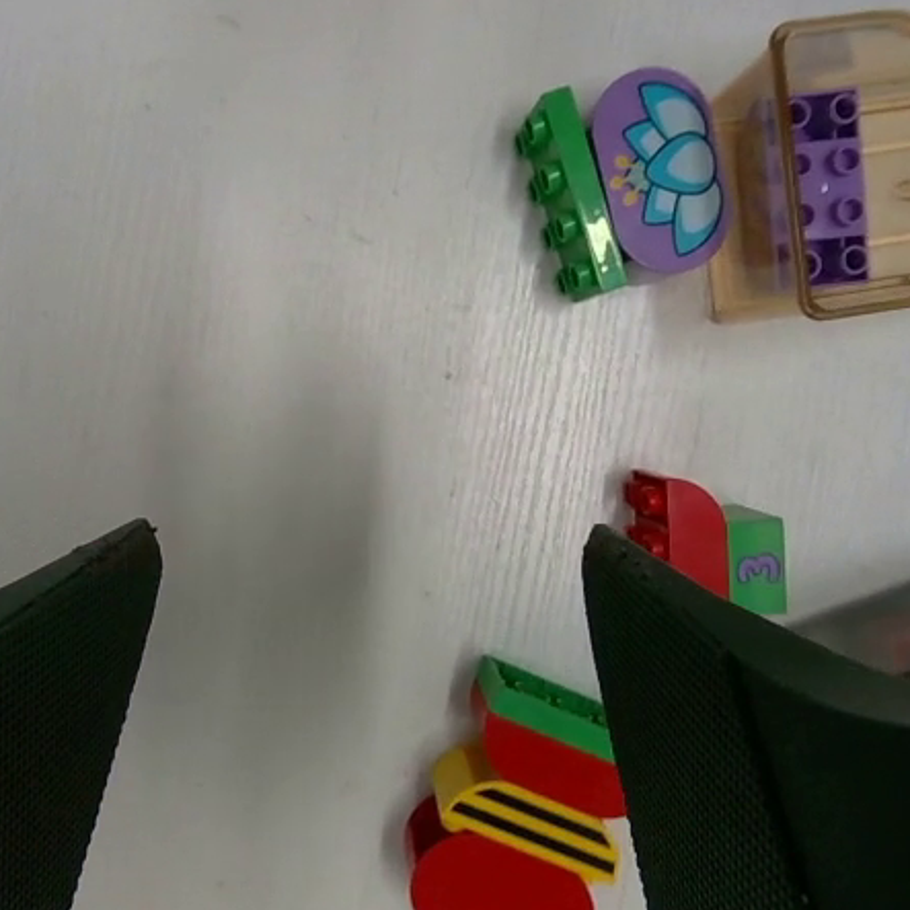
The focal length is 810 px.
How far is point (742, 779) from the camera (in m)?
0.079
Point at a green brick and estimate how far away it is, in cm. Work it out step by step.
Location: (553, 144)
Edge pixels: (540, 102), (595, 294)
Size in pixels = √((595 − 540)² + (294 − 102)²) = 200 px
Physical size ≈ 6.1 cm
Depth = focal length × physical size ÷ size in pixels = 810 × 6.1 ÷ 200 = 24.7 cm
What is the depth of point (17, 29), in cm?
26.4
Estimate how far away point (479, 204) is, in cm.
27.6
